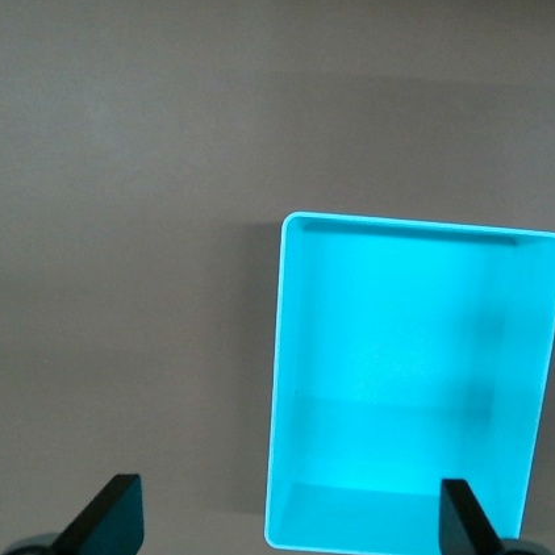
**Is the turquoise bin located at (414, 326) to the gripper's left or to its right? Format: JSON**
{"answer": "right"}

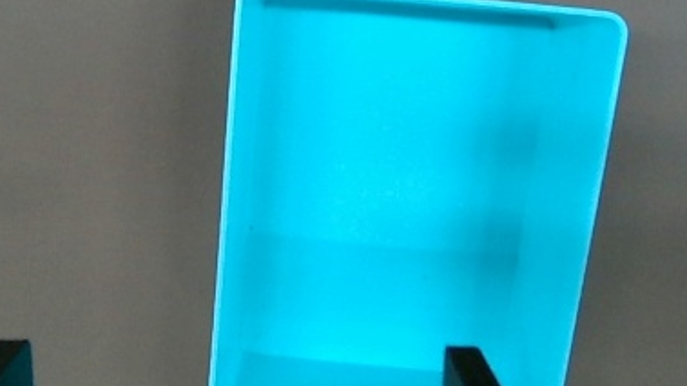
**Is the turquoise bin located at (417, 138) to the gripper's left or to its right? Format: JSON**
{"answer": "right"}

